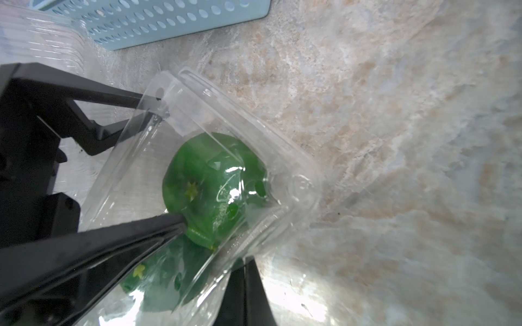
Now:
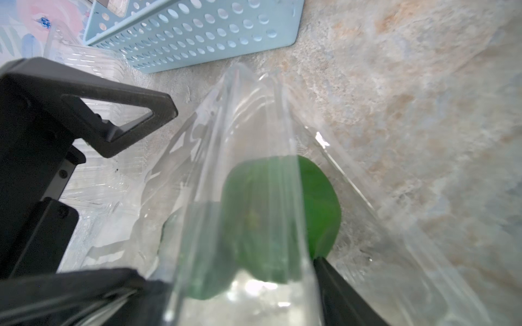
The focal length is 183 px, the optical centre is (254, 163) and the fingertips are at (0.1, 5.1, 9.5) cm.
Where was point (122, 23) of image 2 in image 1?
out of view
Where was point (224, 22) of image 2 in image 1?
out of view
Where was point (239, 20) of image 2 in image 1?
out of view
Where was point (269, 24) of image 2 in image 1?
out of view
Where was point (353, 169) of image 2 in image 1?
[323, 135]
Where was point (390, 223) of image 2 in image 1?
[356, 181]
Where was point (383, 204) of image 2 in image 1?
[350, 164]
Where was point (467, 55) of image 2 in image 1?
[419, 24]
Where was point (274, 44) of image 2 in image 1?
[247, 16]
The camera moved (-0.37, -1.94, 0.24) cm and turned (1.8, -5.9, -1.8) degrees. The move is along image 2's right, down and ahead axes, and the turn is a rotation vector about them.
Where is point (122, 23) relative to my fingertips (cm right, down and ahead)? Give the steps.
In image 1: out of view, so can't triangulate
Depth by eye ≈ 17.6 cm
Right of the camera ≈ -12.7 cm
Down from the camera ≈ -12.6 cm
Offset = (right, down, depth) - fingertips = (-12.7, -12.6, 17.6) - (0.1, 5.1, 9.5) = (-12.8, -17.7, 8.1) cm
Is that point where the fingertips would close? no
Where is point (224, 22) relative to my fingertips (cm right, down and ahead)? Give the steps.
In image 1: out of view, so can't triangulate
Depth by eye ≈ 15.7 cm
Right of the camera ≈ -2.5 cm
Down from the camera ≈ -11.3 cm
Offset = (right, down, depth) - fingertips = (-2.5, -11.3, 15.7) - (0.1, 5.1, 9.5) = (-2.6, -16.4, 6.2) cm
Is that point where the fingertips would close? no
